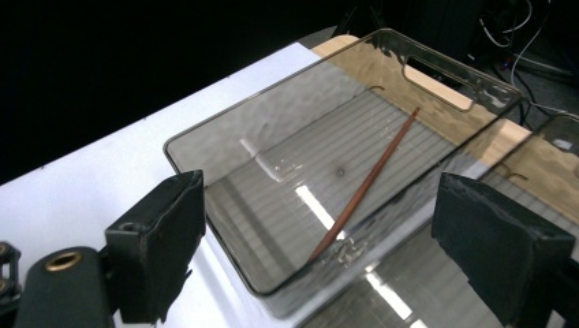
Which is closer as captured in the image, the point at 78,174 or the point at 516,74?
the point at 78,174

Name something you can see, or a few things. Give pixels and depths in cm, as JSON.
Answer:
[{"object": "brown chopstick", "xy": [366, 181], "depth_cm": 28.0}]

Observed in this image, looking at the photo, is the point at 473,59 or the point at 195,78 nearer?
the point at 195,78

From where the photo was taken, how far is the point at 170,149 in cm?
24.5

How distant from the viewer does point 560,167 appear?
0.241 meters

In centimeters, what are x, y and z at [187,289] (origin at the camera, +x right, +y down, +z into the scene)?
(-8.4, 10.3, 24.5)

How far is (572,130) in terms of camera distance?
8.73 inches

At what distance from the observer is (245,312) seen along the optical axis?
23.0 cm

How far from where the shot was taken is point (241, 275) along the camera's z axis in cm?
17.2

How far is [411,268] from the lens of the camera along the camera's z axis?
236 millimetres

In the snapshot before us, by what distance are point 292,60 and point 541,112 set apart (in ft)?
4.230

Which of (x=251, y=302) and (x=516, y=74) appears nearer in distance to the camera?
(x=251, y=302)

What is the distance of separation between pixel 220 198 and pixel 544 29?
5.428 ft

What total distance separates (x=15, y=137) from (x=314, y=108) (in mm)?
757

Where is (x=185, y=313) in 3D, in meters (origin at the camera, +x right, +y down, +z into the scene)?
(-0.082, 0.118, 0.234)

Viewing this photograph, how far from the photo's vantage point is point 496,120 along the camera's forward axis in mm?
223

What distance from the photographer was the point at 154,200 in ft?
0.241

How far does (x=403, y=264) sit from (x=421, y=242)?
0.025m
